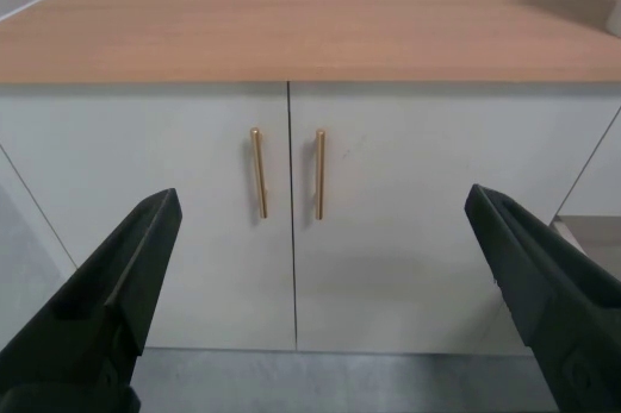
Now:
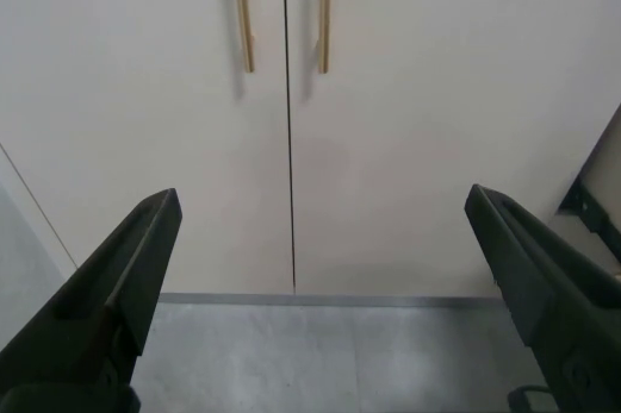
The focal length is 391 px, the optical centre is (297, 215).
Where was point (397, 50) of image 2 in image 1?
[375, 199]
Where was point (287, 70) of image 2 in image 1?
[292, 207]
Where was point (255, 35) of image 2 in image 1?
[267, 187]
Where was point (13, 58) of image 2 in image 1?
[79, 197]
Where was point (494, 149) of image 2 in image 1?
[454, 259]
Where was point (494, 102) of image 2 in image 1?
[451, 230]
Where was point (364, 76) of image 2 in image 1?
[351, 213]
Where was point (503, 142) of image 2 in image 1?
[461, 254]
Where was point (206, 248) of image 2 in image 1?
[224, 318]
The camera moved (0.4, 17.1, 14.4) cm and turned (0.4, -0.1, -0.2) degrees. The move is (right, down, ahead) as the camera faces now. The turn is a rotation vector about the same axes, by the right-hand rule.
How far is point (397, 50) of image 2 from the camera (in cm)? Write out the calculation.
Same point in image 1: (375, 199)
Lens distortion: small
Without the rotation = (375, 199) rotated by (-0.4, 0.1, 0.2) degrees = (376, 202)
Parallax in y = 202 - 50 = 152 px
Pixels from centre = 202 - 215 = -13 px
Depth = (focal length * move down - pixels from centre * move ahead) / parallax = (391 * 17.1 - (-13) * 14.4) / 152 = (6686.1 - (-187.2)) / 152 = 6873.3 / 152 = 45.2 cm
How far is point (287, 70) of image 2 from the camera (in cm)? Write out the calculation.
Same point in image 1: (292, 207)
Lens distortion: small
Without the rotation = (292, 207) rotated by (-0.4, 0.1, 0.2) degrees = (293, 210)
Parallax in y = 210 - 70 = 140 px
Pixels from centre = 210 - 215 = -5 px
Depth = (focal length * move down - pixels from centre * move ahead) / parallax = (391 * 17.1 - (-5) * 14.4) / 140 = (6686.1 - (-72)) / 140 = 6758.1 / 140 = 48.3 cm
